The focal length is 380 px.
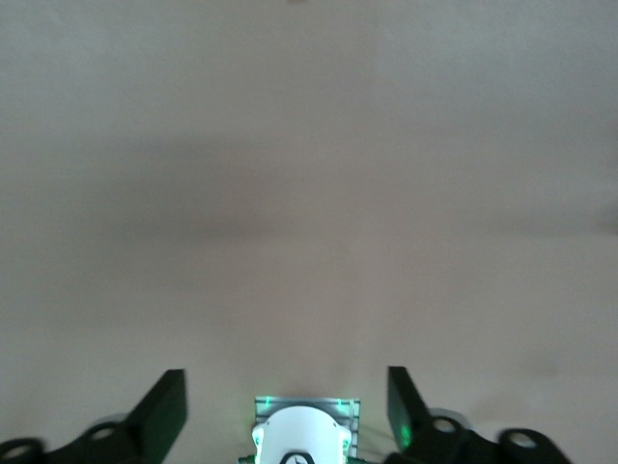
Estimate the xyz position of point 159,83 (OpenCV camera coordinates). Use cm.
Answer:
(-19.3, -19.3, 47.0)

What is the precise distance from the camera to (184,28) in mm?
444

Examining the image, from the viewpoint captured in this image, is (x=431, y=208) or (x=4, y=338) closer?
(x=431, y=208)

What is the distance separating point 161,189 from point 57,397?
0.489m

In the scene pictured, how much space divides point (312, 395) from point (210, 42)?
584 mm

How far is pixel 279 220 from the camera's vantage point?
54.1 centimetres

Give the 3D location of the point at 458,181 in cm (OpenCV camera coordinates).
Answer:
(19.9, -7.5, 50.9)

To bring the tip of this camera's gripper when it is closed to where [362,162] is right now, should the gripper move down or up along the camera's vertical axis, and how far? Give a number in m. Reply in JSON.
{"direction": "up", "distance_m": 0.161}

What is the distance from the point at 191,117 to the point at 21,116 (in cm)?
22.8

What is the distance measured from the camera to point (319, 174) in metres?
0.512

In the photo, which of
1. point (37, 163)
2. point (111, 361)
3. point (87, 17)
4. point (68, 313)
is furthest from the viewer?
point (111, 361)

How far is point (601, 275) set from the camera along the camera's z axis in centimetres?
55.9

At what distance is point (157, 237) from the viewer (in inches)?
21.93

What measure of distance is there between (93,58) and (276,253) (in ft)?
1.133

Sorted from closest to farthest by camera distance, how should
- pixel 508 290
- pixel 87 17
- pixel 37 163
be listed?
pixel 87 17, pixel 37 163, pixel 508 290

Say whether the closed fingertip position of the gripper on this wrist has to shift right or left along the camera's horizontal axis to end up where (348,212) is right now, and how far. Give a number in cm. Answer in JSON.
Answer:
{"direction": "right", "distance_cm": 6.1}

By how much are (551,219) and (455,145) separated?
18.4 cm

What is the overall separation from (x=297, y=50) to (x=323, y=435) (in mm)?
619

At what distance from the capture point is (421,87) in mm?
462

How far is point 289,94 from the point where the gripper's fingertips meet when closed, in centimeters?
39.0

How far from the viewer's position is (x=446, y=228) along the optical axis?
1.764 ft

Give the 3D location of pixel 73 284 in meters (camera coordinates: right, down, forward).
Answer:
(-0.382, 0.078, 0.596)

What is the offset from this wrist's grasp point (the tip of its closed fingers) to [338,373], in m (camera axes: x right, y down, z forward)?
(0.056, 0.178, 0.488)

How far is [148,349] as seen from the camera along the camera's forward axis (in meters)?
0.645

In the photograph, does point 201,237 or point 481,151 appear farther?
point 201,237

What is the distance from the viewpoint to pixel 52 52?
460 millimetres

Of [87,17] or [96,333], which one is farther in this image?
[96,333]
